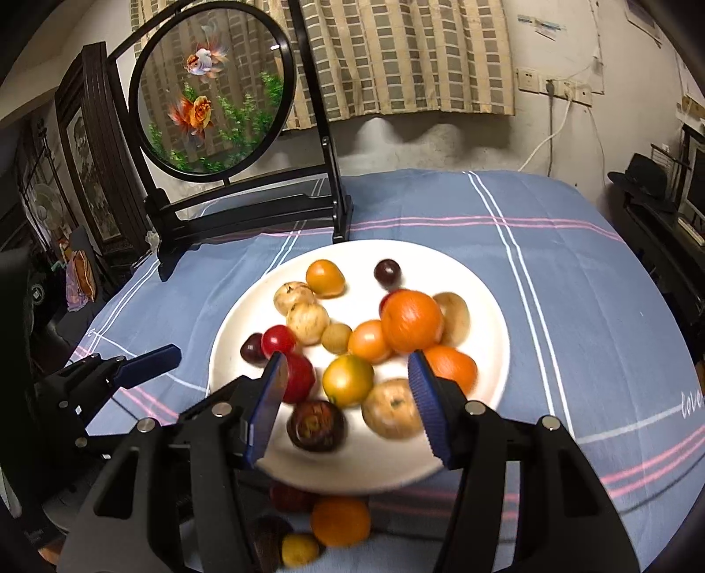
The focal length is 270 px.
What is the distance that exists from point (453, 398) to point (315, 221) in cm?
39.6

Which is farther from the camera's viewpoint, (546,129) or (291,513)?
(546,129)

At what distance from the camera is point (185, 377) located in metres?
0.242

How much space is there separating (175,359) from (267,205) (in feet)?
0.955

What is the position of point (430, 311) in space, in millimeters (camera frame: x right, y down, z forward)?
(53, 15, 170)

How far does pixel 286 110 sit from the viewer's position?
0.290 meters

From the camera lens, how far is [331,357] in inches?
9.06

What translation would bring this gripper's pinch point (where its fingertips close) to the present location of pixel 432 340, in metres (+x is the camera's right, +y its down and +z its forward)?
(0.055, -0.002, 0.043)

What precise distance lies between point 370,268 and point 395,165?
30.92 inches

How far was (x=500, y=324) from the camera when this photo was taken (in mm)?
188

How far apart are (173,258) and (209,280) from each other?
15.7 cm

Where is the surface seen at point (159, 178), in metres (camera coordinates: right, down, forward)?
(-1.015, -0.586, 1.104)

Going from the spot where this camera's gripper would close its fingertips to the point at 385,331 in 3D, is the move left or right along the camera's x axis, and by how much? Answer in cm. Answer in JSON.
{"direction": "right", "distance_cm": 2.4}

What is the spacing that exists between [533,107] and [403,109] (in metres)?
0.486

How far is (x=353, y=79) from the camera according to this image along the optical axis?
69.9cm

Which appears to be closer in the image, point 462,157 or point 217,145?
point 217,145

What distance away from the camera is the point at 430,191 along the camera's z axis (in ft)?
1.348

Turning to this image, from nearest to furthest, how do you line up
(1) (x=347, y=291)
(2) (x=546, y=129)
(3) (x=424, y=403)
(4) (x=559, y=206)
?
1. (3) (x=424, y=403)
2. (1) (x=347, y=291)
3. (4) (x=559, y=206)
4. (2) (x=546, y=129)

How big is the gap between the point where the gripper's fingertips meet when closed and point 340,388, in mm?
54

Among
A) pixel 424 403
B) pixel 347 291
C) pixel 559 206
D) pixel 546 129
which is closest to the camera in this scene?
pixel 424 403

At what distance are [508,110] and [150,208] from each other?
93.9cm

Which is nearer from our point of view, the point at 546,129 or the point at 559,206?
the point at 559,206

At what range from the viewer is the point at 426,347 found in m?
0.173

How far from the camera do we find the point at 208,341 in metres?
0.267

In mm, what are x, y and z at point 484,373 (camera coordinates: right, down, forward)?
(100, 63, 175)

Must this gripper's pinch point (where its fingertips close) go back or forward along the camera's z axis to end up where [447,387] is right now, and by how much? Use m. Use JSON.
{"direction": "back", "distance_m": 0.041}

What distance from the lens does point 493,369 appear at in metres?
0.169
